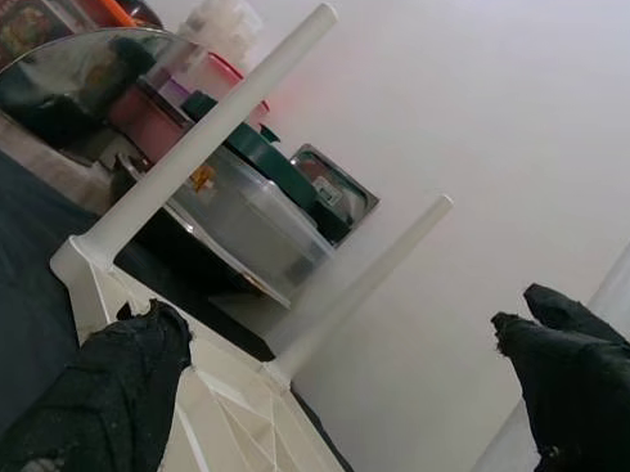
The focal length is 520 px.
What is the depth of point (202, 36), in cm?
136.4
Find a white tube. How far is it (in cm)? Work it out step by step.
Position in the image: (329, 320)
Edges: (277, 375), (452, 200)
Size in pixels = √((452 − 277)² + (375 − 200)²) = 247 px
True size ≈ 37.6 cm
Depth = focal length × true size ÷ size in pixels = 520 × 37.6 ÷ 247 = 79.2 cm
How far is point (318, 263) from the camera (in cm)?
105.1
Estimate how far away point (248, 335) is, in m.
1.006
